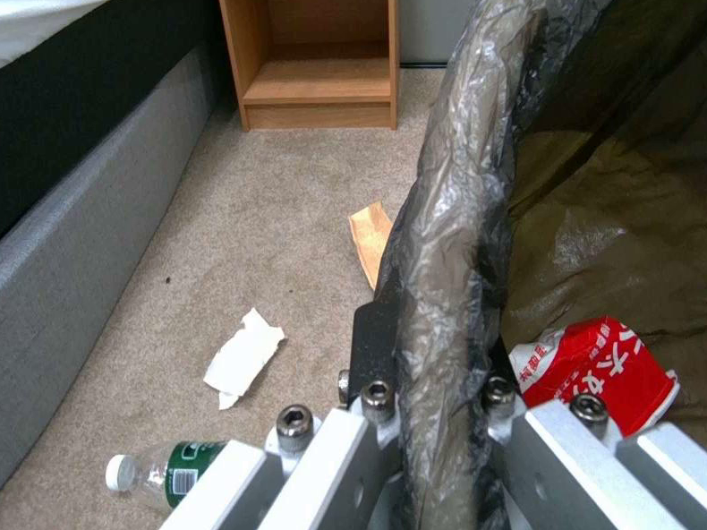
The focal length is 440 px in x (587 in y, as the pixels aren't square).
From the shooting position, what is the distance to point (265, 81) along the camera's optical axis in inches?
41.39

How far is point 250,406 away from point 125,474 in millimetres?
144

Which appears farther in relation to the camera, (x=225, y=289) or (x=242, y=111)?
(x=242, y=111)

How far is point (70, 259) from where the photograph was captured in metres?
0.607

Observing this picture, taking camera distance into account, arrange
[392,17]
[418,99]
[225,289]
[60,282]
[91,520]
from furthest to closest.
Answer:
[418,99] > [392,17] > [225,289] > [60,282] > [91,520]

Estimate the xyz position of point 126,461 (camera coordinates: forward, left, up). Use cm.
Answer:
(51.4, 25.7, -16.8)

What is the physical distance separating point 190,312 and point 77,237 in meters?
0.166

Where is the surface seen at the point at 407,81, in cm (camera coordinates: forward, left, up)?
(109.9, -13.7, 34.7)

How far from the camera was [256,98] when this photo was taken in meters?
1.006

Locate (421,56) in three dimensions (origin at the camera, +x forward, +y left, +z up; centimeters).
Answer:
(117.9, -18.4, 42.5)

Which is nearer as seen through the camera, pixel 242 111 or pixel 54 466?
pixel 54 466

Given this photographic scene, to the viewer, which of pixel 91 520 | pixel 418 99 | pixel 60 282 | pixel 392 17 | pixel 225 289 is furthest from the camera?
pixel 418 99

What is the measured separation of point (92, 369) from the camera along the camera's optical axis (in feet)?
2.072

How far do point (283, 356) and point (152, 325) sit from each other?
215mm

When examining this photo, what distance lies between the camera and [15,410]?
53.8 cm

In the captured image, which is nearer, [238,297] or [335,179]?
[238,297]

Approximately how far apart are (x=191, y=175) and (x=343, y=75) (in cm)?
38.6

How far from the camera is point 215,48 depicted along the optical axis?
99.1 centimetres

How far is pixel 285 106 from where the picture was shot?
1014mm

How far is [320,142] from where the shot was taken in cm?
95.3

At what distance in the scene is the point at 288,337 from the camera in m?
0.633

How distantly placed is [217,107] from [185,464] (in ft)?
2.557

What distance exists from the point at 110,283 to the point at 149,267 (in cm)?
8.4
